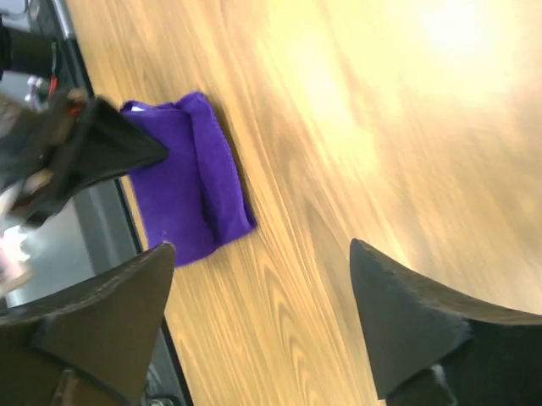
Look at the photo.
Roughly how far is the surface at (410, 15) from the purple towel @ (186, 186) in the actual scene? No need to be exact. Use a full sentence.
The segment joining the surface at (410, 15) and the purple towel @ (186, 186) has a length of 23 centimetres.
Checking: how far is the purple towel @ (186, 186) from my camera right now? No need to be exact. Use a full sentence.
The purple towel @ (186, 186) appears at a camera distance of 33 centimetres.
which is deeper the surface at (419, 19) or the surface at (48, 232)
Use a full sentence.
Of the surface at (419, 19) and the surface at (48, 232), the one with the larger depth is the surface at (48, 232).
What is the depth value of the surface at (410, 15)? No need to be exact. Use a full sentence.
The range from the camera to the surface at (410, 15) is 22 centimetres.
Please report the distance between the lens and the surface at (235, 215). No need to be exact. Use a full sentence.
Relative to the camera, the surface at (235, 215) sits at a depth of 32 centimetres.
